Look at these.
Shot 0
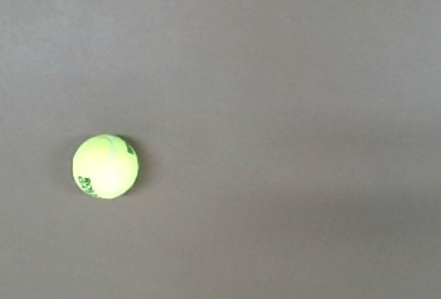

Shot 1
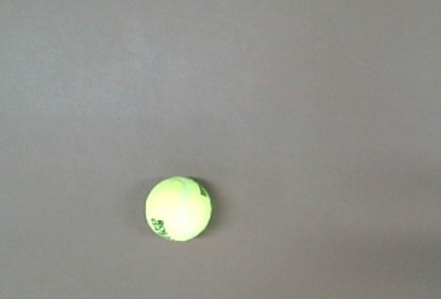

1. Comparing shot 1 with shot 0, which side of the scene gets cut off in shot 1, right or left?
right
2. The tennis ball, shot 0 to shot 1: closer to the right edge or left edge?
right edge
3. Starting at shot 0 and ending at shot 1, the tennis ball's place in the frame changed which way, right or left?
right
